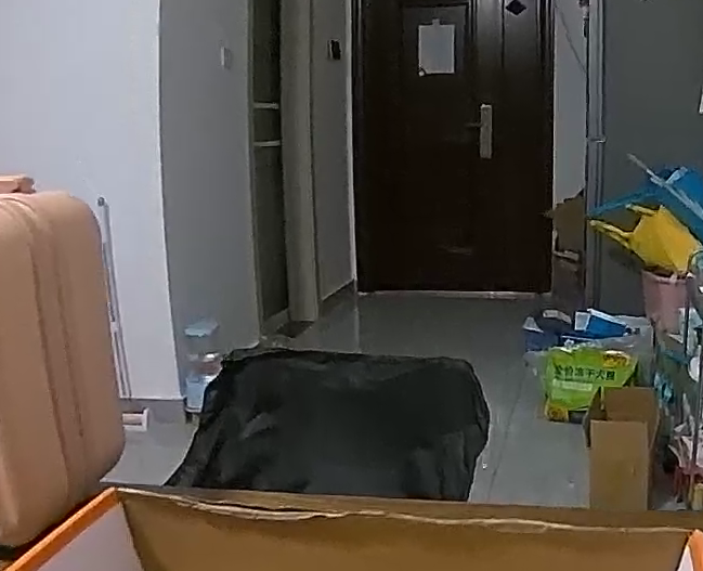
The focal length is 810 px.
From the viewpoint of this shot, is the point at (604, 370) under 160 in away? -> Yep.
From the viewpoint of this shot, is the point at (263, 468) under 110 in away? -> Yep.
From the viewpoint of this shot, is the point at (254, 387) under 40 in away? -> Nope.
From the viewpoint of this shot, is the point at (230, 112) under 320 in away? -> Yep.
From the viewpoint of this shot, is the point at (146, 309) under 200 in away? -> Yep.
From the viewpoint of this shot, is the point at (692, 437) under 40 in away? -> Nope.
